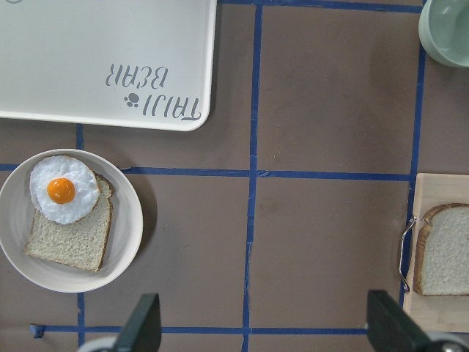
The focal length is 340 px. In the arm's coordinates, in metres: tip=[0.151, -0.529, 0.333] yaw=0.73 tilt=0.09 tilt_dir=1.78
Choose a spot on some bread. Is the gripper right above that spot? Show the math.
Bread: at (442, 249)
Spot straight below the gripper: (235, 208)
Gap right in the picture ≈ 0.293 m
Gap up in the picture ≈ -0.067 m
Picture right, in the arm's axes = (cos(yaw), sin(yaw)) = (cos(0.73), sin(0.73)) = (0.745, 0.667)
Picture up, in the arm's axes = (-sin(yaw), cos(yaw)) = (-0.667, 0.745)
Move = gap right × picture right + gap up × picture up = 0.293 × (0.745, 0.667) + (-0.067) × (-0.667, 0.745) = (0.263, 0.146) m
Target = tip + move = (0.151, -0.529) + (0.263, 0.146) = (0.414, -0.383) m
Length of the move = √(0.263² + 0.146²) = 0.301 m
Lined up (within 0.02 m)? 0.301 ≥ 0.02, so no
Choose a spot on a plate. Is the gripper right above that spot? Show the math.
Plate: at (61, 278)
Spot straight below the gripper: (235, 208)
Gap right in the picture ≈ -0.246 m
Gap up in the picture ≈ -0.089 m
Picture right, in the arm's axes = (cos(yaw), sin(yaw)) = (cos(0.73), sin(0.73)) = (0.745, 0.667)
Picture up, in the arm's axes = (-sin(yaw), cos(yaw)) = (-0.667, 0.745)
Move = gap right × picture right + gap up × picture up = -0.246 × (0.745, 0.667) + (-0.089) × (-0.667, 0.745) = (-0.124, -0.230) m
Target = tip + move = (0.151, -0.529) + (-0.124, -0.230) = (0.027, -0.759) m
Length of the move = √((-0.124)² + (-0.230)²) = 0.261 m
Lined up (within 0.02 m)? 0.261 ≥ 0.02, so no
